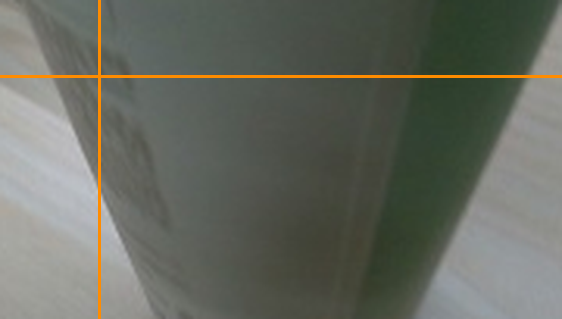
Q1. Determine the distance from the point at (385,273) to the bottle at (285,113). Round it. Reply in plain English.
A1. Best guess: 2 inches.

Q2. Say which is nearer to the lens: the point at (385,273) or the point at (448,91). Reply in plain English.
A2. Should be the point at (448,91).

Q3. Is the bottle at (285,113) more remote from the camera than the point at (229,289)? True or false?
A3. False

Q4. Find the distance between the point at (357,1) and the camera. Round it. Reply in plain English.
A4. The point at (357,1) sits about 3 inches away.

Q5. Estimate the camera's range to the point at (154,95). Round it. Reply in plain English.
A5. Roughly 3 inches from the viewpoint.

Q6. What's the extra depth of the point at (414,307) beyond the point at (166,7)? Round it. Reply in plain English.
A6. 4 inches more distance.

